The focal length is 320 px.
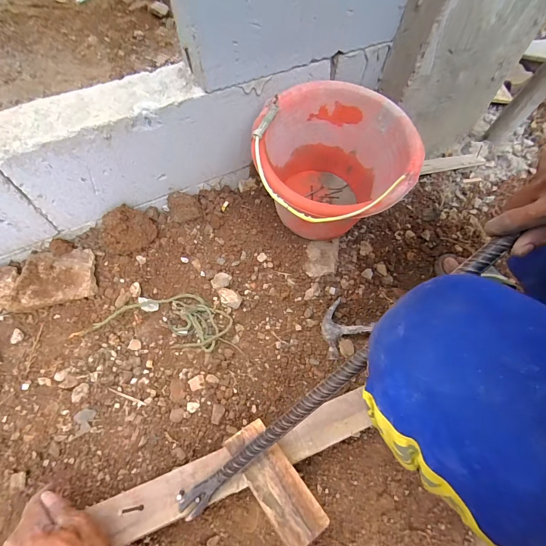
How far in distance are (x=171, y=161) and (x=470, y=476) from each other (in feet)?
2.092

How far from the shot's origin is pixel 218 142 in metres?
0.636

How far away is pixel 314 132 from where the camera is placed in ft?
2.187

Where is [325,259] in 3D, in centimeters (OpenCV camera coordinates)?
(11.1, -2.9, 66.9)

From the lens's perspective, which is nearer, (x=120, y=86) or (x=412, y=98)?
(x=120, y=86)

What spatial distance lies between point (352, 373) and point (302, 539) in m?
0.204

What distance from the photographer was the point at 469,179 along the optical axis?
865 mm

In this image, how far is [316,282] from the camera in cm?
64.4

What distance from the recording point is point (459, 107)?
30.42 inches

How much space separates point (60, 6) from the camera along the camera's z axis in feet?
4.411

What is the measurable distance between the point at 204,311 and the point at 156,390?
161 mm

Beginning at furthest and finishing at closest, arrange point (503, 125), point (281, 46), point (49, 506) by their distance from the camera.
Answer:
point (503, 125), point (281, 46), point (49, 506)

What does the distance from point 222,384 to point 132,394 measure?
5.91 inches

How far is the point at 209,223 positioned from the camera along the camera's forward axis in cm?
69.5

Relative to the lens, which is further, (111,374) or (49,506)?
(111,374)

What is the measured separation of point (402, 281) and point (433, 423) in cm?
52.2

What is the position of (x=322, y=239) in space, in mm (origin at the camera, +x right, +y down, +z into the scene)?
(107, -71, 682)

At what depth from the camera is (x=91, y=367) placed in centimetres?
55.6

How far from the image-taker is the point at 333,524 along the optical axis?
0.438 metres

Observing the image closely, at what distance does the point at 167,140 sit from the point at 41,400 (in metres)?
0.499

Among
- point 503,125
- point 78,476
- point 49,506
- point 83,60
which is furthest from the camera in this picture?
point 83,60

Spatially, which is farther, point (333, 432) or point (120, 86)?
point (120, 86)

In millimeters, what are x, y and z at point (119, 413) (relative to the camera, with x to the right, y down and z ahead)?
(-248, 227, 512)
